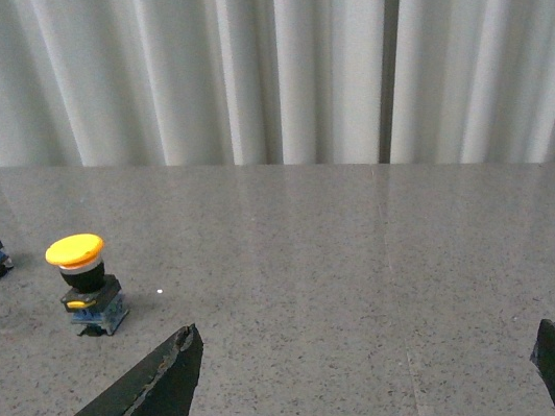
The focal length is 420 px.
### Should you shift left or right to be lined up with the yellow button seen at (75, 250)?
left

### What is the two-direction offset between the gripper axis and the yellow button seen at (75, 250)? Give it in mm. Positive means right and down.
(-190, 87)

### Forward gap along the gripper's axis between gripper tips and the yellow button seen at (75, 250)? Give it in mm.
182

